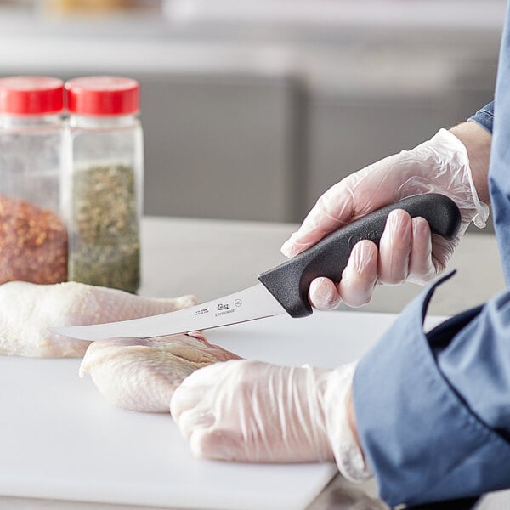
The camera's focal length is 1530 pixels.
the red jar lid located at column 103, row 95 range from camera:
118 cm.
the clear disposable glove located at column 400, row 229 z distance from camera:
101 cm.
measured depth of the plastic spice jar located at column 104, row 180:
120 cm.
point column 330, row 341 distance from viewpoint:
113 cm.
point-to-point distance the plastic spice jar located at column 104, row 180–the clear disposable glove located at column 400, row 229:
29 cm.
